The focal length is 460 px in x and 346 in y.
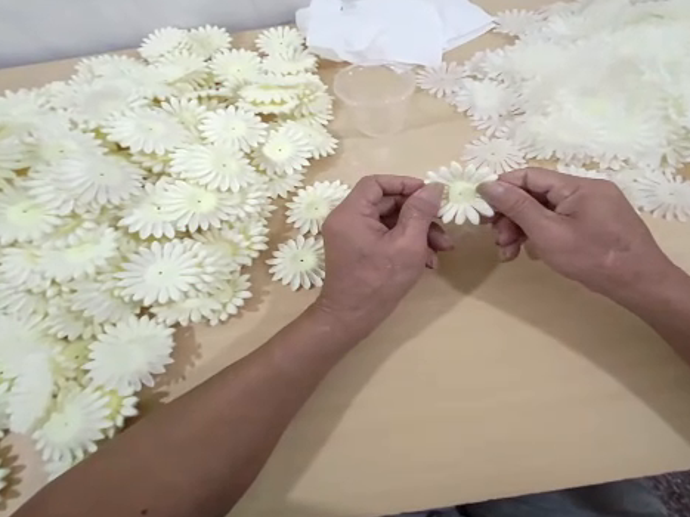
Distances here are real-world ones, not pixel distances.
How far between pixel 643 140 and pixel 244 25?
46.1 cm

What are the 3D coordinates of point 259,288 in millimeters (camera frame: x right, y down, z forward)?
(-67, 29, 380)

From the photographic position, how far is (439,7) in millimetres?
464

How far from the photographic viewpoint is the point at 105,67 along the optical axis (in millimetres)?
452

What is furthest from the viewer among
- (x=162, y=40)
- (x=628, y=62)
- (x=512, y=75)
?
(x=162, y=40)

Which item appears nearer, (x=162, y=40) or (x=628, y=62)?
(x=628, y=62)

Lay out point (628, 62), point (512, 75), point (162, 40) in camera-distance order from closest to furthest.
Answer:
point (628, 62)
point (512, 75)
point (162, 40)

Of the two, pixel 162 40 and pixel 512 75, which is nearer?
pixel 512 75

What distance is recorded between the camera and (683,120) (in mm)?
342

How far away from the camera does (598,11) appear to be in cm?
40.2

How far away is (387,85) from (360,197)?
21.7 centimetres

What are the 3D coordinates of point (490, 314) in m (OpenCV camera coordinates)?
(0.106, 0.052, 0.351)

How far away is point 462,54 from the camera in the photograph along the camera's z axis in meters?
0.448

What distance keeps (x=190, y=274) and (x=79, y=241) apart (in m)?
0.083

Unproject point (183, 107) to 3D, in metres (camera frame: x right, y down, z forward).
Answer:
(-0.144, -0.176, 0.385)

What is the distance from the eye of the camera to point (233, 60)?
1.472ft

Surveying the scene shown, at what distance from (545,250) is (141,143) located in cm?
31.3

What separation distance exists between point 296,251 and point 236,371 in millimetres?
126

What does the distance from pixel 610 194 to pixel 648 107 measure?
15.0 cm

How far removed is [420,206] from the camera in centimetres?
31.7

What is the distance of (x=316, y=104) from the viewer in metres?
0.428

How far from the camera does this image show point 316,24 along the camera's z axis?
1.489ft
